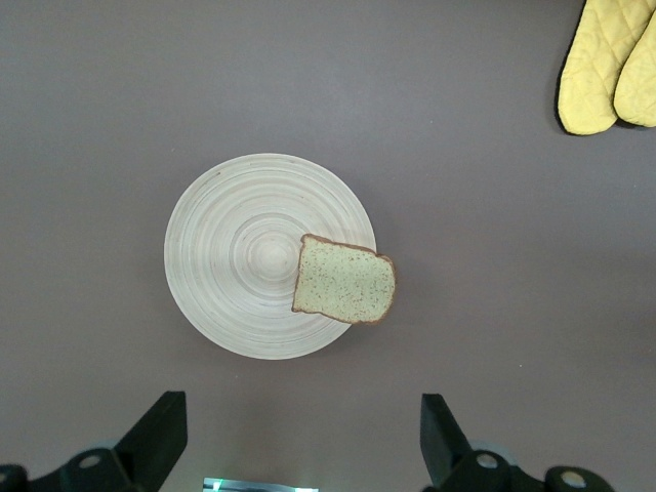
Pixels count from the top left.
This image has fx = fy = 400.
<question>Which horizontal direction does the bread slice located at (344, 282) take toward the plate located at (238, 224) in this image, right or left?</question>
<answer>left</answer>
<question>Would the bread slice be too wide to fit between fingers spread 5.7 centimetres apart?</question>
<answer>yes</answer>
